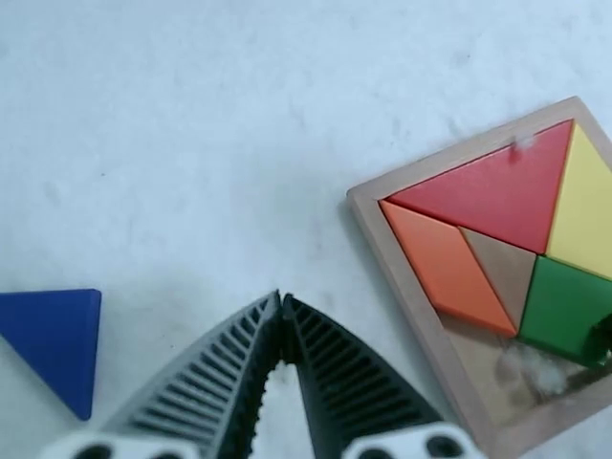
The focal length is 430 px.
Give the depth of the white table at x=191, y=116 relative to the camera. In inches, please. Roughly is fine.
7 inches.

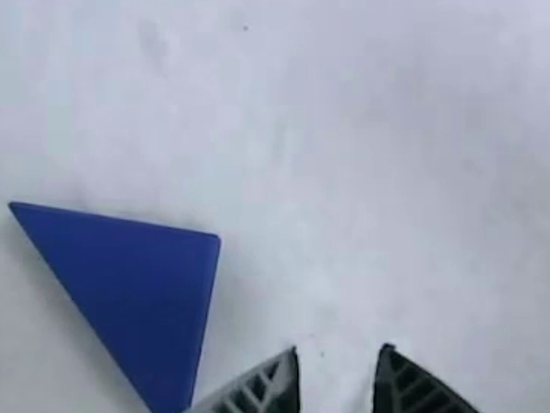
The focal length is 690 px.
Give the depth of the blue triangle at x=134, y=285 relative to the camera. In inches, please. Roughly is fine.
6 inches.

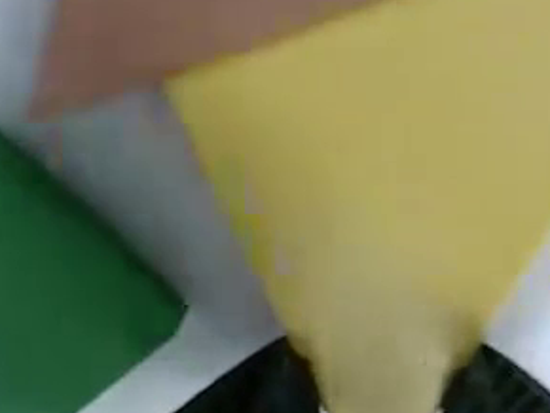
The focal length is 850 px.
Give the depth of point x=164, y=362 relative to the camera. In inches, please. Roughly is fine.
5 inches.

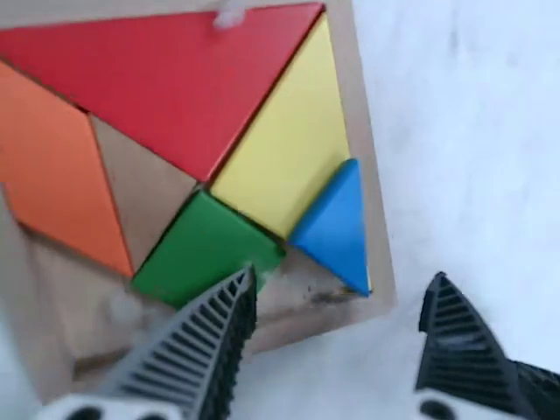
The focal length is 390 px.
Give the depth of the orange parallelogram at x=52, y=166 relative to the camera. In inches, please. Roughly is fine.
4 inches.

